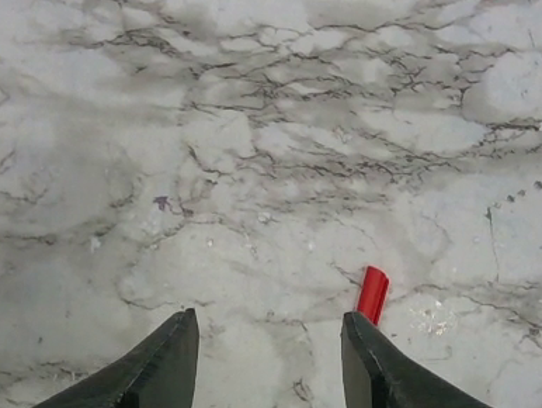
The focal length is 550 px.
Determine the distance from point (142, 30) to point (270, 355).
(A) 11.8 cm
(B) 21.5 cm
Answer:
(B)
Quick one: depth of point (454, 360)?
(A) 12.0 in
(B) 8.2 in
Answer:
(A)
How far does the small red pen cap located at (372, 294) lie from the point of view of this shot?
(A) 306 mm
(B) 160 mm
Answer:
(A)
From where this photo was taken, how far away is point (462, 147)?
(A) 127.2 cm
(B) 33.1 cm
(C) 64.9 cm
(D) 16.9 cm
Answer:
(B)
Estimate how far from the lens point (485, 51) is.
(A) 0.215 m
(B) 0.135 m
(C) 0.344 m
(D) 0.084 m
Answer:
(C)
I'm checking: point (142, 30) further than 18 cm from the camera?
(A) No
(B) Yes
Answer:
(B)
